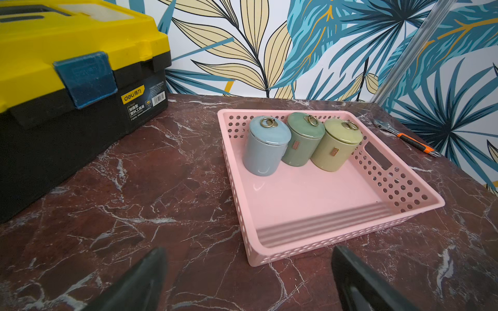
Q1. One statement says the olive canister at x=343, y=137 is right of the image centre; another says it is left. Which should be rejected, the second or the first?
A1. The second.

Q2. In a left-right mirrored copy of this photo, which side shows the olive canister, left or right?
A2. Left.

